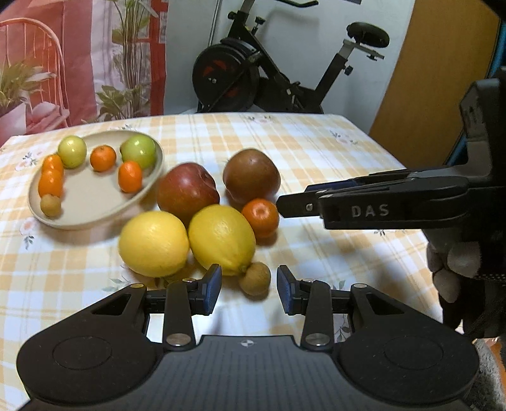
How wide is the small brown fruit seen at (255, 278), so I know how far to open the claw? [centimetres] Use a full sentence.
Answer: The width of the small brown fruit seen at (255, 278) is 2.9 cm.
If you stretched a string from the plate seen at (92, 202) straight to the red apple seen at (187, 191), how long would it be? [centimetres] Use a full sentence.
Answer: The plate seen at (92, 202) and the red apple seen at (187, 191) are 13.7 cm apart.
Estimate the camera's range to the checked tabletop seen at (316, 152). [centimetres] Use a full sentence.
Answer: The checked tabletop seen at (316, 152) sits 39.6 cm from the camera.
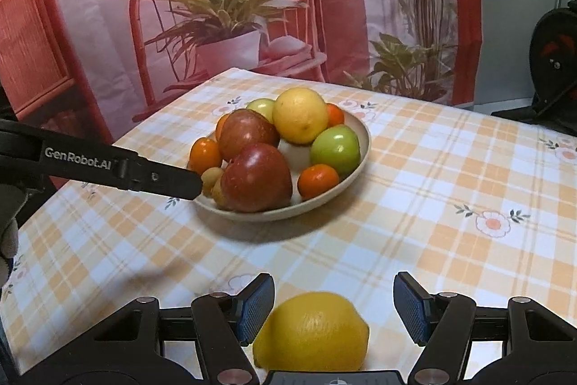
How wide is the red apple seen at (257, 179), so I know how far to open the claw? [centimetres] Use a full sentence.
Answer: The width of the red apple seen at (257, 179) is 5.9 cm.
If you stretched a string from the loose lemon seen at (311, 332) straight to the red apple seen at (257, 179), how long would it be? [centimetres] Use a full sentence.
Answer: The loose lemon seen at (311, 332) and the red apple seen at (257, 179) are 13.8 cm apart.
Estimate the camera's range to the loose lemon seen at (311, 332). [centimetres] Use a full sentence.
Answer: The loose lemon seen at (311, 332) sits 15.4 cm from the camera.
